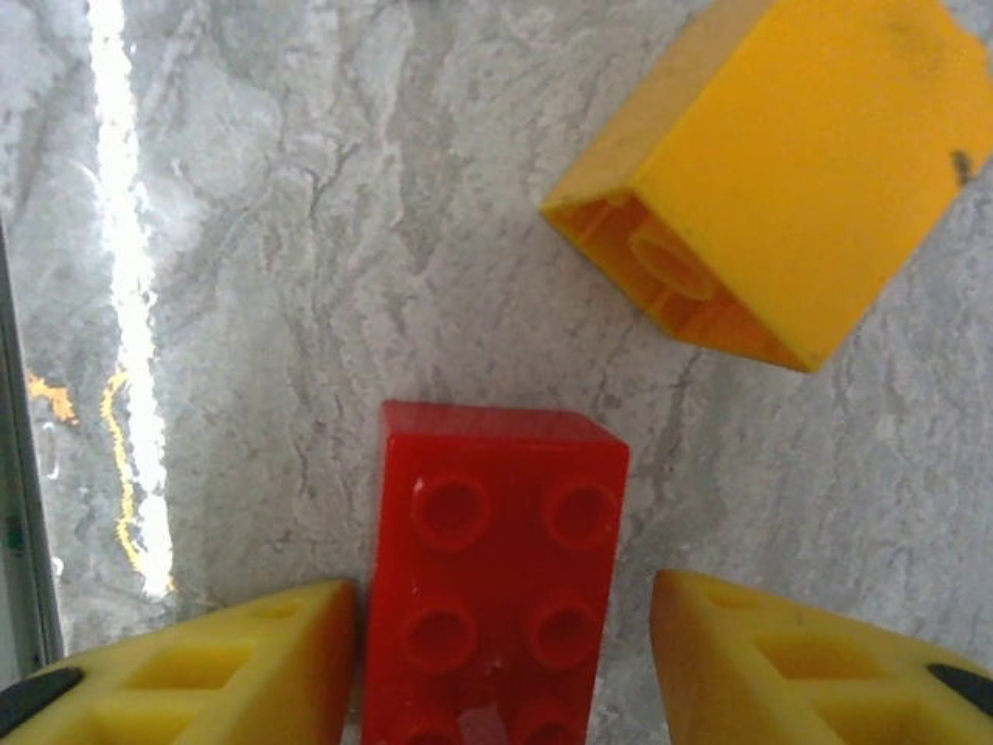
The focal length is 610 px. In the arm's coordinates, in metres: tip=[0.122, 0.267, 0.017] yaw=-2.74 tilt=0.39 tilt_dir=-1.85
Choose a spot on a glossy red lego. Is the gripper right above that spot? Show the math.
Glossy red lego: pixel (494, 576)
Where the gripper would land: (505, 602)
Error right in the picture: about -0.006 m
Error up in the picture: about 0.012 m
Picture right, in the arm's axes = (cos(yaw), sin(yaw)) = (cos(-2.74), sin(-2.74)) = (-0.920, -0.391)
Picture up, in the arm's axes = (-sin(yaw), cos(yaw)) = (0.391, -0.920)
Move = error right * picture right + error up * picture up = -0.006 * (-0.920, -0.391) + 0.012 * (0.391, -0.920) = (0.010, -0.009) m
Goal = tip + move = (0.122, 0.267) + (0.010, -0.009) = (0.132, 0.258) m
Length of the move = sqrt(0.010^2 + (-0.009)^2) = 0.013 m
Lined up (within 0.02 m)? 0.013 < 0.02, so yes
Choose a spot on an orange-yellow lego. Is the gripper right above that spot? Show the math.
Orange-yellow lego: pixel (792, 173)
Where the gripper would land: (505, 602)
Error right in the picture: about 0.024 m
Error up in the picture: about 0.060 m
Picture right, in the arm's axes = (cos(yaw), sin(yaw)) = (cos(-2.74), sin(-2.74)) = (-0.920, -0.391)
Picture up, in the arm's axes = (-sin(yaw), cos(yaw)) = (0.391, -0.920)
Move = error right * picture right + error up * picture up = 0.024 * (-0.920, -0.391) + 0.060 * (0.391, -0.920) = (0.001, -0.065) m
Goal = tip + move = (0.122, 0.267) + (0.001, -0.065) = (0.123, 0.202) m
Length of the move = sqrt(0.001^2 + (-0.065)^2) = 0.065 m
Lined up (within 0.02 m)? 0.065 >= 0.02, so no
